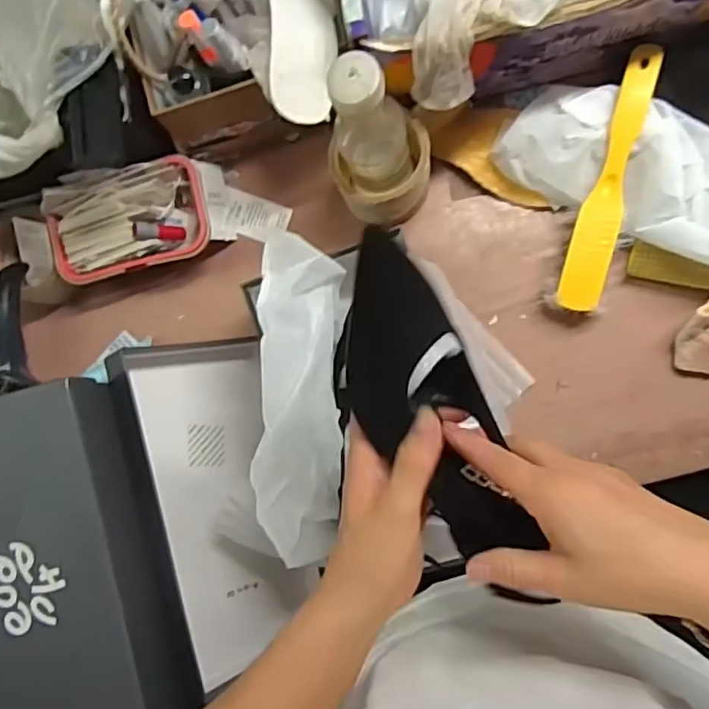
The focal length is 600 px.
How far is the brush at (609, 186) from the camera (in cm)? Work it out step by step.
Opposite edges: (648, 44), (573, 313)
Real span parallel to the image plane ~ 25.3 cm
Span in the image = sqrt((648 - 573)**2 + (313 - 44)**2) = 279 px
Distance = focal length * real span / span in the image = 600 * 25.3 / 279 = 54.4 cm
